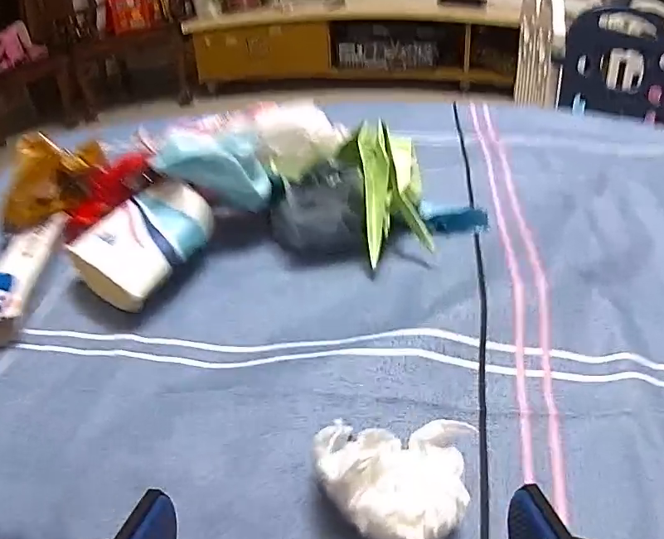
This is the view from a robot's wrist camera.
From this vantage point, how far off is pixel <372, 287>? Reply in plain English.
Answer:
The distance from the camera to pixel <372, 287> comes out to 30.5 cm.
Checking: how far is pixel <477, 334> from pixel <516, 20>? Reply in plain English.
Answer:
In the real scene, pixel <477, 334> and pixel <516, 20> are separated by 214.7 cm, point to point.
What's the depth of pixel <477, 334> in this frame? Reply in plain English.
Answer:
The distance from the camera to pixel <477, 334> comes out to 26.0 cm.
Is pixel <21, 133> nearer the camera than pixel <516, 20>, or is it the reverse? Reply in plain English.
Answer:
Between pixel <21, 133> and pixel <516, 20>, the one that comes first in depth is pixel <516, 20>.
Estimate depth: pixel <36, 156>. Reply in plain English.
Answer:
From the lens, pixel <36, 156> is about 35.7 cm away.
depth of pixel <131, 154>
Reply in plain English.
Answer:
The estimated depth of pixel <131, 154> from the camera is 35.6 cm.
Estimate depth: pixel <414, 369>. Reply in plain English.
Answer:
Pixel <414, 369> sits 24.2 cm from the camera.
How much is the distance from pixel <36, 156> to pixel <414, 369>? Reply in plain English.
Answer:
The direct distance between pixel <36, 156> and pixel <414, 369> works out to 33.4 cm.
